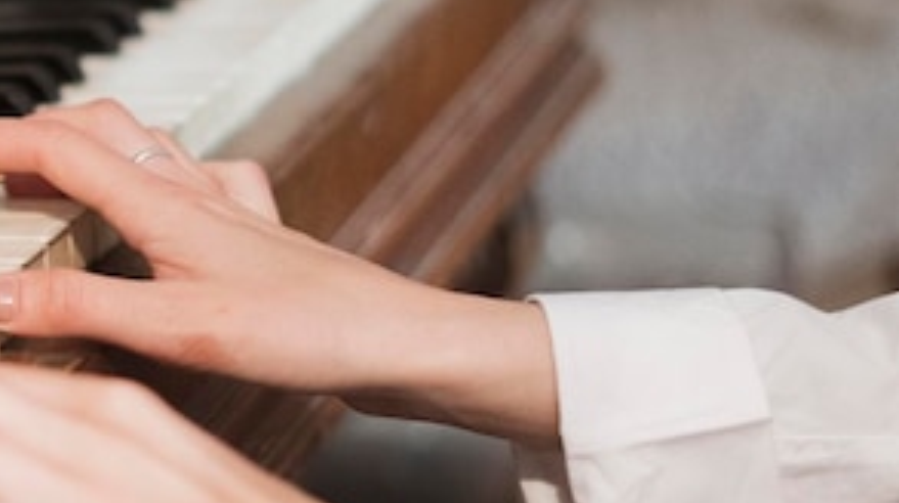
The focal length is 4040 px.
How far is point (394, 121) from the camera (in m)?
1.39
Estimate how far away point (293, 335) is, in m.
1.07
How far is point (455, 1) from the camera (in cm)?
147.1
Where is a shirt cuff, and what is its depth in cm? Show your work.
Pixel: (652, 366)
Opposite edges: (556, 363), (759, 372)
Size in the image = √((759 − 556)² + (372 − 363)²) = 203 px
Physical size ≈ 5.7 cm
Depth = focal length × physical size / size in the image = 4040 × 5.7 / 203 = 113.4 cm
